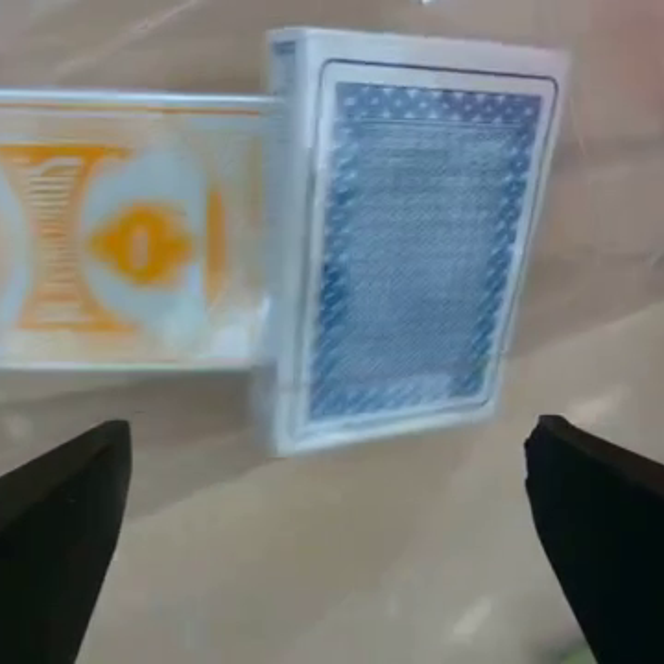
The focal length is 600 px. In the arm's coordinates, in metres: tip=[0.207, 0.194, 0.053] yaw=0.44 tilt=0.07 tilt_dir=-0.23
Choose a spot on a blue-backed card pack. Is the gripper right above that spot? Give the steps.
Blue-backed card pack: at (419, 117)
Where the gripper would land: (306, 364)
Error right in the image ≈ 0.023 m
Error up in the image ≈ 0.054 m
Image right, in the arm's axes = (cos(yaw), sin(yaw)) = (cos(0.44), sin(0.44)) = (0.905, 0.426)
Image up, in the arm's axes = (-sin(yaw), cos(yaw)) = (-0.426, 0.905)
Move = error right × image right + error up × image up = 0.023 × (0.905, 0.426) + 0.054 × (-0.426, 0.905) = (-0.002, 0.059) m
New position = tip + move = (0.207, 0.194) + (-0.002, 0.059) = (0.205, 0.253) m
Length of the move = √((-0.002)² + 0.059²) = 0.059 m
Lined up (within 0.02 m)? 0.059 ≥ 0.02, so no
